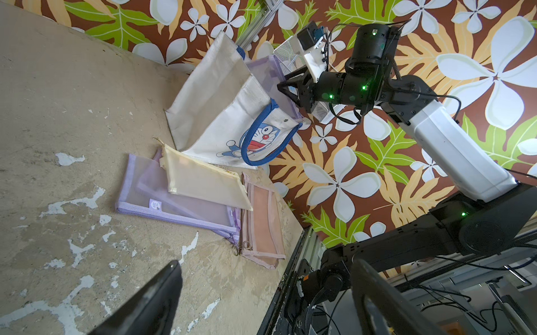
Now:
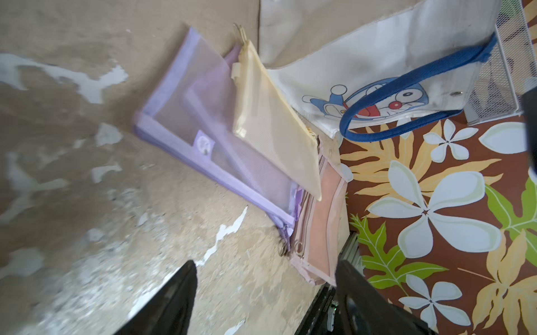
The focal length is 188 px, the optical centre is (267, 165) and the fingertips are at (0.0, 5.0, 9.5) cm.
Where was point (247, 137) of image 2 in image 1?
[179, 191]
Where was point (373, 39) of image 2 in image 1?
[228, 116]
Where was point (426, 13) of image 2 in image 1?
[242, 99]
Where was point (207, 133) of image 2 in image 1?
[155, 199]
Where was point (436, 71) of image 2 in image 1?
[263, 117]
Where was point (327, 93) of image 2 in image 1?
[226, 147]
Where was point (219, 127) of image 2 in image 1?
[161, 193]
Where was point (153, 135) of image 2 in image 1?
[127, 209]
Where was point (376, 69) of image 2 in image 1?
[240, 126]
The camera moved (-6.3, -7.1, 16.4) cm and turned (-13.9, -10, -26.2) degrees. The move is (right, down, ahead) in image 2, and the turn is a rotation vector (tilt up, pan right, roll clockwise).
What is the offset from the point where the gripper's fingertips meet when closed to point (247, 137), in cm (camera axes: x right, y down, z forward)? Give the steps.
Same point in image 1: (179, 191)
Lens distortion: small
Corrected for the turn = (179, 191) rotated by (13.9, 10, 26.2) degrees = (222, 114)
Parallax in x = 222 − 247 = -25 px
Pixels from centre = 222 − 267 = -45 px
Depth = (focal length × move right − pixels from centre × move ahead) / parallax = (188 × (-6.3) − (-45) × 16.4) / (-25) = (-1184.4 − (-738)) / (-25) = -446.4 / (-25) = 17.9 cm
Right of the camera ≈ -1.9 cm
Down from the camera ≈ -2.4 cm
From the fingertips = (right, down, depth) − fingertips = (-1.9, -2.4, 17.9) − (0.0, 5.0, 9.5) = (-1.9, -7.4, 8.4) cm
Would the fingertips close on that exact spot? no
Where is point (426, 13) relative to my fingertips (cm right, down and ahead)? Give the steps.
Same point in image 1: (242, 99)
Lens distortion: small
Corrected for the turn = (242, 99) rotated by (13.9, 10, 26.2) degrees = (320, 45)
Parallax in x = 320 − 426 = -106 px
Pixels from centre = 320 − 267 = 53 px
Depth = (focal length × move right − pixels from centre × move ahead) / parallax = (188 × (-6.3) − 53 × 16.4) / (-106) = (-1184.4 − 869.2) / (-106) = -2053.6 / (-106) = 19.4 cm
Right of the camera ≈ 16.4 cm
Down from the camera ≈ -14.7 cm
From the fingertips = (right, down, depth) − fingertips = (16.4, -14.7, 19.4) − (0.0, 5.0, 9.5) = (16.4, -19.7, 9.9) cm
Would the fingertips close on that exact spot? no
